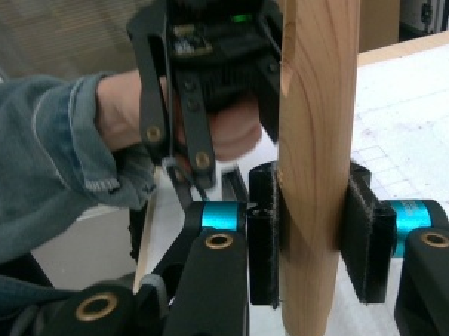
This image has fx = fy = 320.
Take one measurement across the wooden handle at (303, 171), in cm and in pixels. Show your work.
Actual span ≈ 1.9 cm
Edge pixels: (277, 171), (347, 172)
Span in the image = √((347 - 277)² + (172 - 171)²) = 70 px
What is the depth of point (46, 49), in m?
2.091
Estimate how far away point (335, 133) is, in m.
0.080
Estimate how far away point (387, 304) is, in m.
0.205
